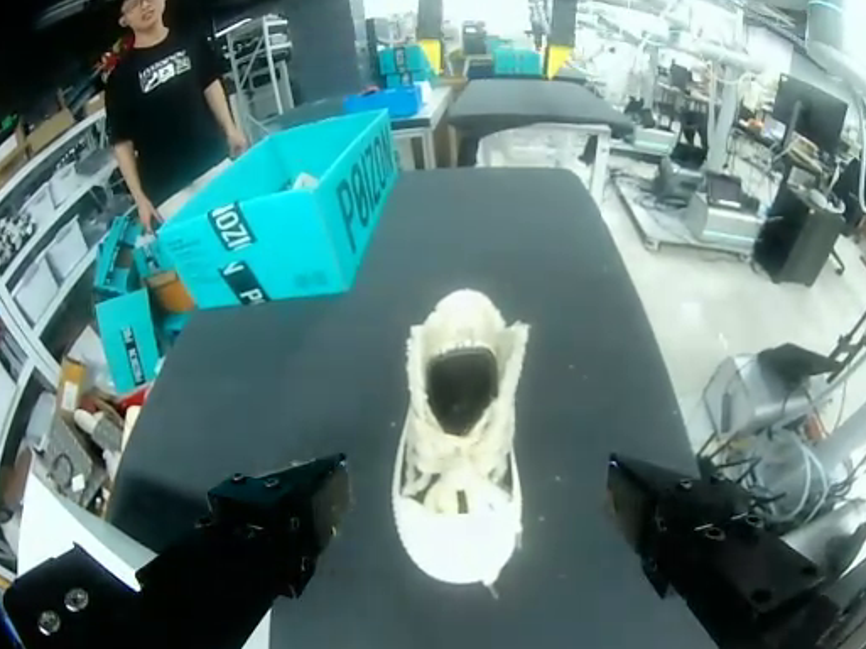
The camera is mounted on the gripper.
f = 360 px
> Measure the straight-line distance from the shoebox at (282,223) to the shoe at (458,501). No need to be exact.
~35 cm.
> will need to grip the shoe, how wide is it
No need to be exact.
~8 cm.
